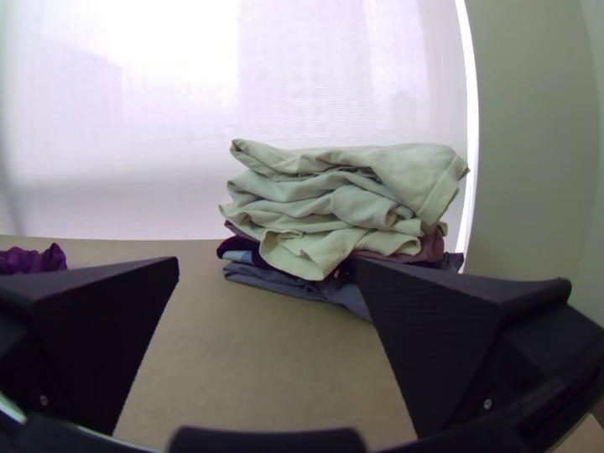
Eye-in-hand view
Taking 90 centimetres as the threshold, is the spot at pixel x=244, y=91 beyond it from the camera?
no

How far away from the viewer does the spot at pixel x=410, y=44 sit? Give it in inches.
22.2 inches

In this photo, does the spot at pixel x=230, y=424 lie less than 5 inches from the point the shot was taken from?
no

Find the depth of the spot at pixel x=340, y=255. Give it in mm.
321 millimetres

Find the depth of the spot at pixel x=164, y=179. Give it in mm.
601 millimetres

